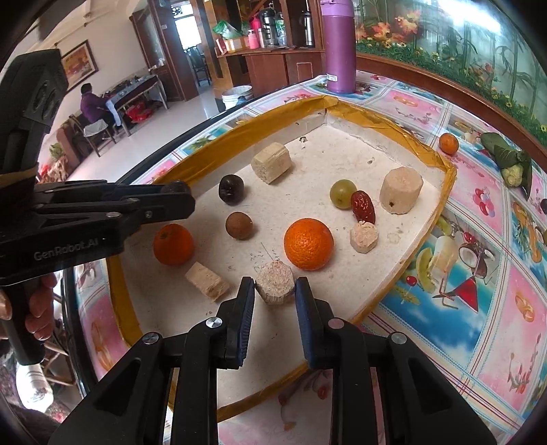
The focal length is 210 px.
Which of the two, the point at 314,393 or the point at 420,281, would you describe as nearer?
the point at 314,393

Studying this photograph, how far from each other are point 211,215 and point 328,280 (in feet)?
0.39

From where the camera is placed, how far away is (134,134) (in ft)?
8.47

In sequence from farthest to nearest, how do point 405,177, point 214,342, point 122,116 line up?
point 122,116, point 405,177, point 214,342

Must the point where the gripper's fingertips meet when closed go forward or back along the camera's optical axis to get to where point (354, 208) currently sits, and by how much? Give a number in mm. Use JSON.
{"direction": "forward", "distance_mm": 25}

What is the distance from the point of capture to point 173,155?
0.28 m

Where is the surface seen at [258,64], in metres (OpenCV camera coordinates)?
(-0.096, -1.215, 1.214)

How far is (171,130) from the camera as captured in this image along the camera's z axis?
2259 mm

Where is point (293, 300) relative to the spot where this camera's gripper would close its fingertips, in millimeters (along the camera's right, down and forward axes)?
(13, 12, 7)

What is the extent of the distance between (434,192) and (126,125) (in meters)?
3.98

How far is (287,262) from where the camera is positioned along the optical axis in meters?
0.15

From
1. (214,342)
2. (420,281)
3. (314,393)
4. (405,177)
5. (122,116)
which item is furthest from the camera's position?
(122,116)

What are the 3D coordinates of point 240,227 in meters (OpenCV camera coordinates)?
(-0.024, -0.001, 0.160)

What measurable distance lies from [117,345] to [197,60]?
4774mm

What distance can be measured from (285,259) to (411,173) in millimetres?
131

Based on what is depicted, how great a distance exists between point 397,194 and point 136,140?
328.5 centimetres

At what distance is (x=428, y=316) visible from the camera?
0.11 metres

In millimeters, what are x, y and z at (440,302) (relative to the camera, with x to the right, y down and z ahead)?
(129, 56, 114)

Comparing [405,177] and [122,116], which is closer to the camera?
[405,177]

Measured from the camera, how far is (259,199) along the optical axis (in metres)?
0.20

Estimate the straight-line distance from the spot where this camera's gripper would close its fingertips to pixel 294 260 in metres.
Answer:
0.02

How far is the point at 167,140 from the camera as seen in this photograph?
6.844ft

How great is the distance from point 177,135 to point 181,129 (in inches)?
6.38

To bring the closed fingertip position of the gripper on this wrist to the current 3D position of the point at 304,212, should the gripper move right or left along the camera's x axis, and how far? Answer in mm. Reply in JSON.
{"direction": "right", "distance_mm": 27}

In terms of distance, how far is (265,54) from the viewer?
1.10 m

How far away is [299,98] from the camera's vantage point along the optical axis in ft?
1.13
